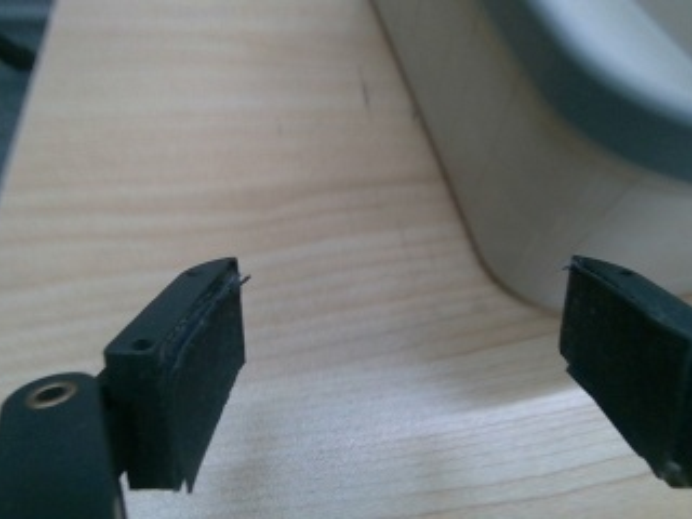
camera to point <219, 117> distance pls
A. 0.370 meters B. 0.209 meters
B
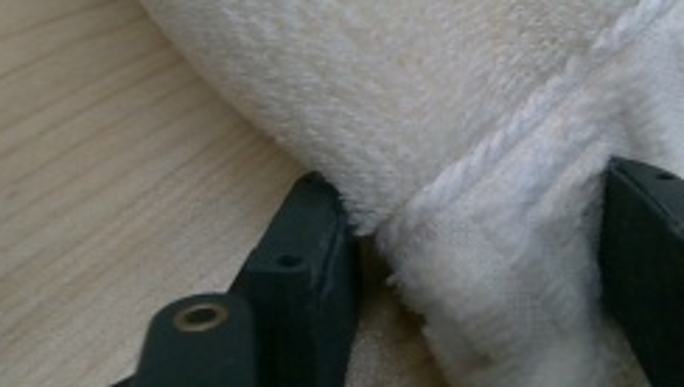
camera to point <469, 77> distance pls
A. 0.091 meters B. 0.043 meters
A
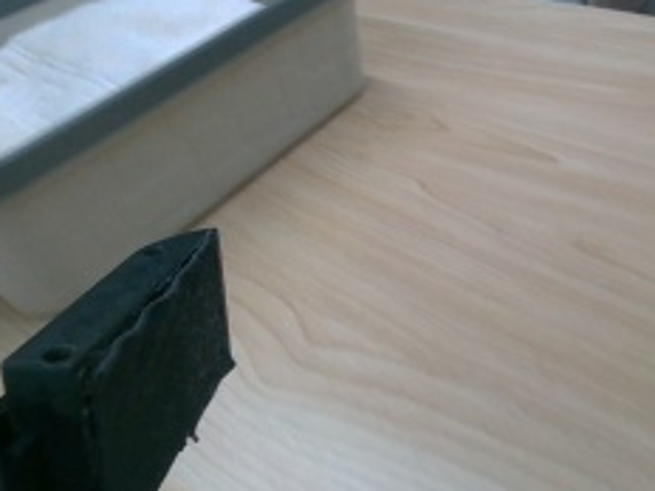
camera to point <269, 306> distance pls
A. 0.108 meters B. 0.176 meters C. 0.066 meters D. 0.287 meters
D
